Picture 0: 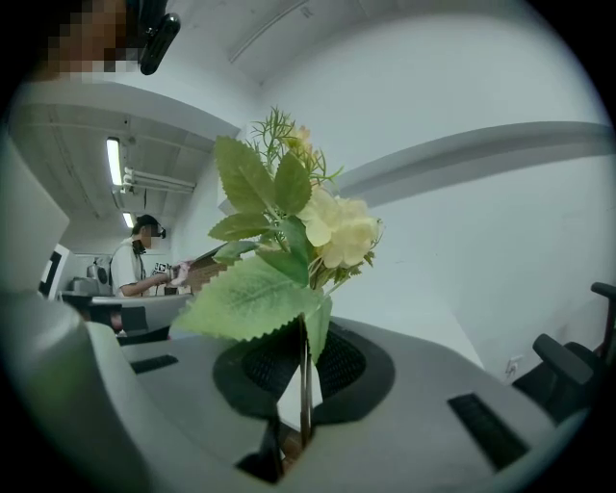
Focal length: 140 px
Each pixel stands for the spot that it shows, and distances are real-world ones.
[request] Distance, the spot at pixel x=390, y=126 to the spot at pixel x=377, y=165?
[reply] 0.210 m
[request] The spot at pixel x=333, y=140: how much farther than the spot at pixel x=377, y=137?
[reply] 0.120 m
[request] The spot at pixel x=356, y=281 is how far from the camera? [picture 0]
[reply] 0.758 m
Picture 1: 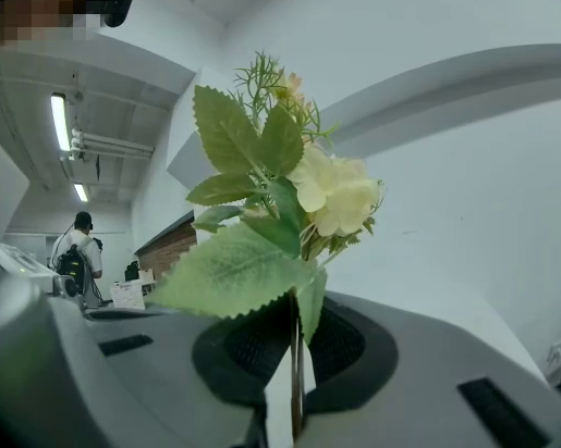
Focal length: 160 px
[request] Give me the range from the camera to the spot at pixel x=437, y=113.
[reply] 0.199 m
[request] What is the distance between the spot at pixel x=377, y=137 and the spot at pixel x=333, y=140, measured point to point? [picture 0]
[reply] 0.237 m
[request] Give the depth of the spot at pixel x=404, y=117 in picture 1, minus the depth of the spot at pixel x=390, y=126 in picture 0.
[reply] -0.277 m
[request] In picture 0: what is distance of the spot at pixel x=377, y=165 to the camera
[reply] 0.612 m
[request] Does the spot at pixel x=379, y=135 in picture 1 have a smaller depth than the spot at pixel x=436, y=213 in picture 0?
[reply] Yes
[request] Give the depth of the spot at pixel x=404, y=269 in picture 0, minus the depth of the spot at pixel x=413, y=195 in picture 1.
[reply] 0.372 m
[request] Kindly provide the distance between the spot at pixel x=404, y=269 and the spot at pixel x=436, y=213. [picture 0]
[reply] 0.316 m
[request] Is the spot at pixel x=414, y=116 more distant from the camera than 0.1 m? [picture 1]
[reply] Yes
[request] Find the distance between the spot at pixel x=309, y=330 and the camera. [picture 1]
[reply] 0.078 m
